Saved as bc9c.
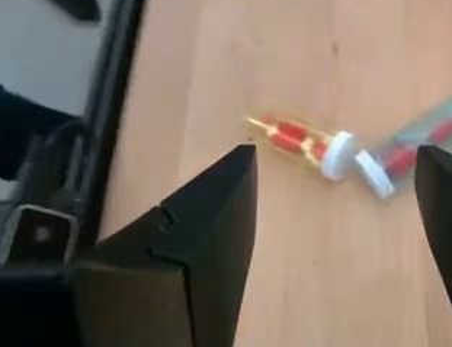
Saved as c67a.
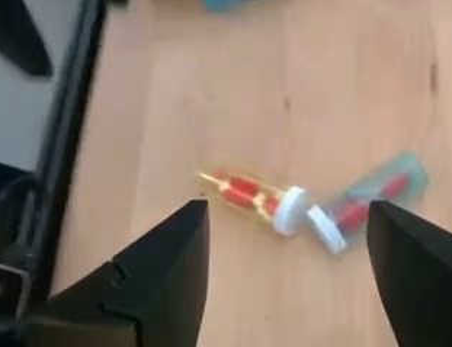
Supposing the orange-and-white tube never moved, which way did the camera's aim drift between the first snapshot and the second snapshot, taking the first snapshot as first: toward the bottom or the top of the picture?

the top

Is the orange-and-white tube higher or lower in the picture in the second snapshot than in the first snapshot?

lower

